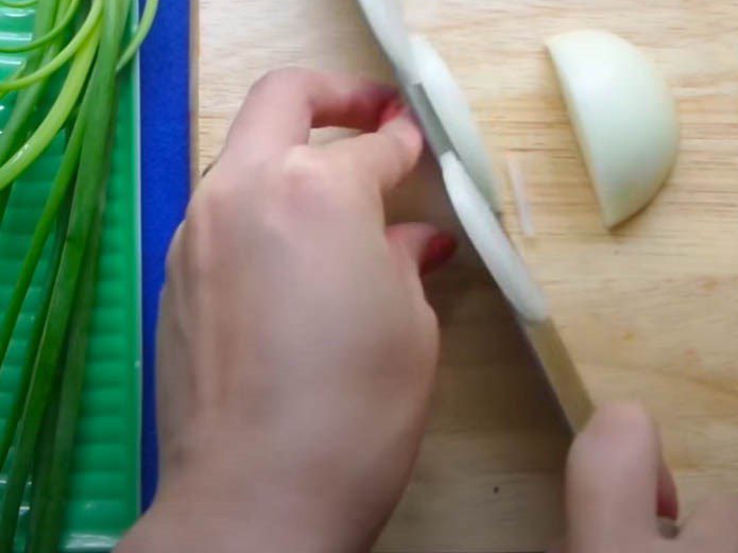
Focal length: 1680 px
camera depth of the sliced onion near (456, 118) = 0.634 meters
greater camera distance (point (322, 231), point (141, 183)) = Point (141, 183)
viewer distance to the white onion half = 0.633 meters
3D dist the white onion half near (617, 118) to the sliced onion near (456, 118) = 0.061 meters
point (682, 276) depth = 0.647 meters
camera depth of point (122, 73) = 0.685 meters
